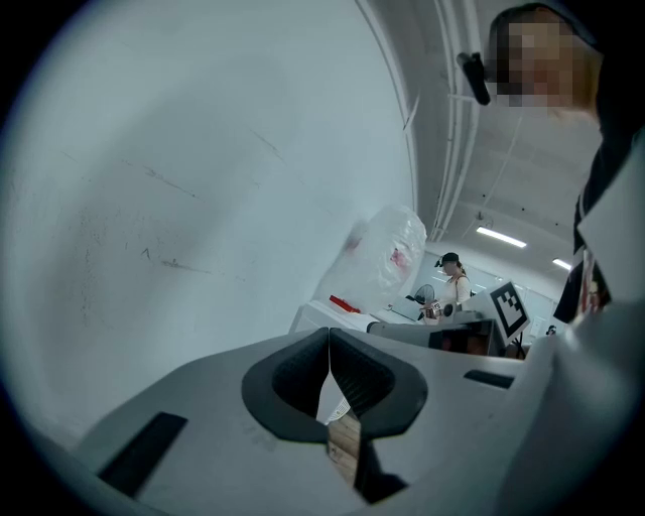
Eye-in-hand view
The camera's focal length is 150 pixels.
(1) Which is nearest the camera out of point <258, 328> and point <411, 235>?
Solution: point <258, 328>
(2) Give me the range from the camera to point <236, 333>. Report lengths in cm.
Solution: about 35.2 cm
(3) Tell me how far into the scene point <357, 293> sits, measured from the camera. Report lengths in cm.
Solution: about 54.2 cm
(4) What's the camera's distance to point <189, 302> in cm?
Solution: about 24.1 cm
(5) At what distance from the camera does point <299, 118> appear in cm?
Solution: about 29.6 cm
(6) the depth at point <230, 342> in cm?
Solution: about 34.1 cm
